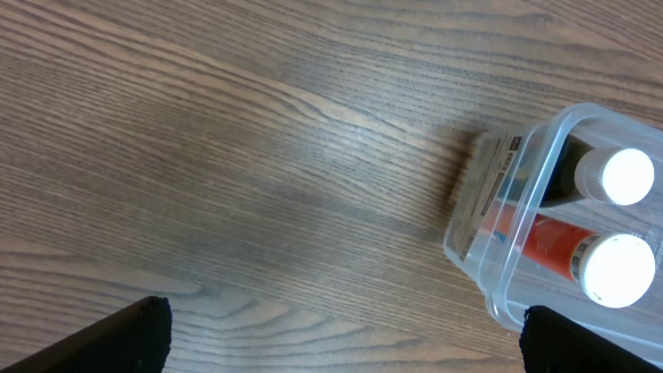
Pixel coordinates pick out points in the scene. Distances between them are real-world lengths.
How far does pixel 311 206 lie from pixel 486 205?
4.89 inches

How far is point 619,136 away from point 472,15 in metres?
0.139

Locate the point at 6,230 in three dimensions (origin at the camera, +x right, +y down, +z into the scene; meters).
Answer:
(-0.222, 0.030, 0.257)

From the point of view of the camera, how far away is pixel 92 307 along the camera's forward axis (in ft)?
0.885

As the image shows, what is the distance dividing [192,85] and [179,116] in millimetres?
23

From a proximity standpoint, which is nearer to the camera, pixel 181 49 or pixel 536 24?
pixel 181 49

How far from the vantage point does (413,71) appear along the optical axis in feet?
0.904

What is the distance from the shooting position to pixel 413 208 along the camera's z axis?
0.289 metres

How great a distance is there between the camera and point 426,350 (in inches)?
12.06

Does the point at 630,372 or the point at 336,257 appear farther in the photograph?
the point at 336,257

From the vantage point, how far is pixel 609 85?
0.973ft

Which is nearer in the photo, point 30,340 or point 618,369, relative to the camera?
point 618,369

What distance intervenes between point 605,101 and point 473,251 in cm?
19.1

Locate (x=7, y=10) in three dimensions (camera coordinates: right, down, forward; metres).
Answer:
(-0.206, -0.112, 0.241)

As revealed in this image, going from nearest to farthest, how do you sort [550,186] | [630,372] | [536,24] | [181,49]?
[630,372], [550,186], [181,49], [536,24]

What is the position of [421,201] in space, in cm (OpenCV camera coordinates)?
(7.1, 1.2, 28.9)

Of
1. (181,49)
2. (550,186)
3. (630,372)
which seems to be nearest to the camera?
(630,372)

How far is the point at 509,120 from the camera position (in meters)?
0.290

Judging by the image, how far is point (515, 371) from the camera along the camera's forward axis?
32.0 centimetres

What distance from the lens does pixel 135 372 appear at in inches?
3.29

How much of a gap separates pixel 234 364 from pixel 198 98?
20.3cm

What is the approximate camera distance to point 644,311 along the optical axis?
1.078 ft
